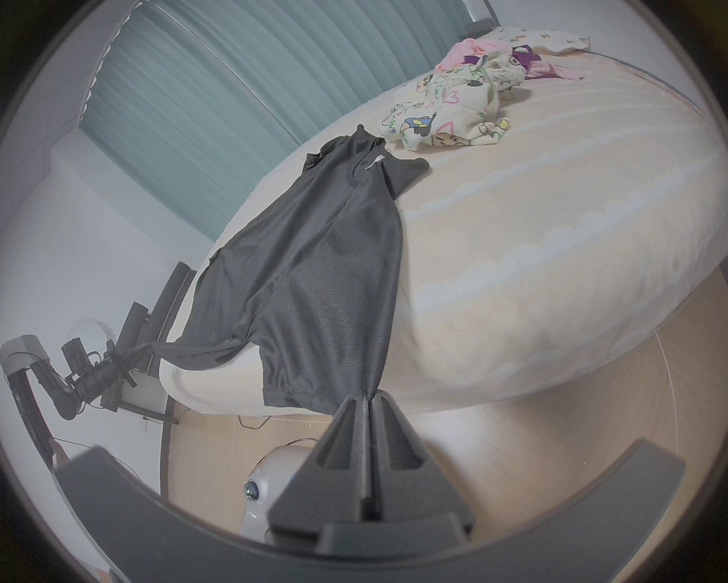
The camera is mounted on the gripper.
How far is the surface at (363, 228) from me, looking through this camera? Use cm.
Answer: Around 15.9 centimeters.
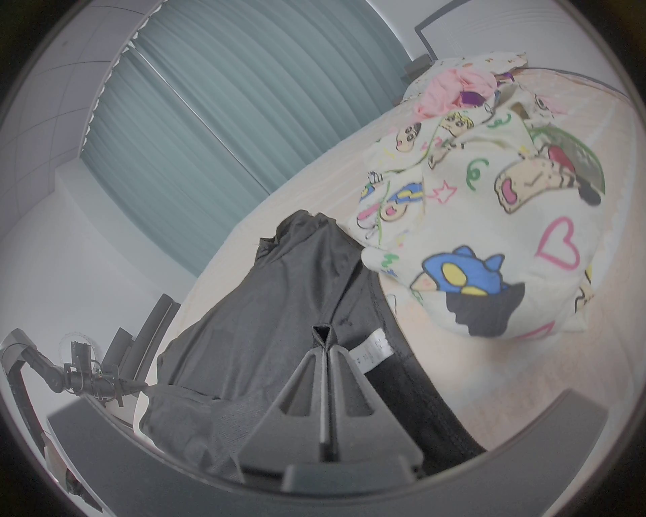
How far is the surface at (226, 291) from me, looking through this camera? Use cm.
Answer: Around 37.4 centimeters.
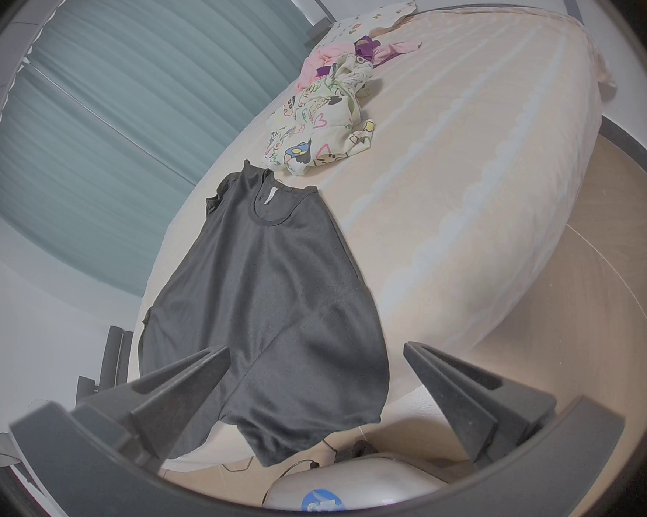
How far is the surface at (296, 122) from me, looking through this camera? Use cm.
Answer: Around 27.8 centimeters.
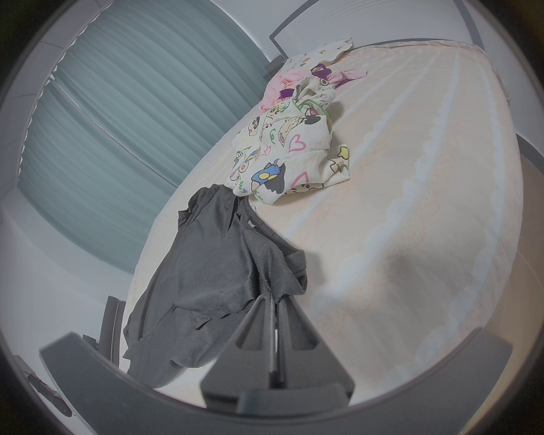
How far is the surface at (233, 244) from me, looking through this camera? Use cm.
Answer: Around 18.0 centimeters.
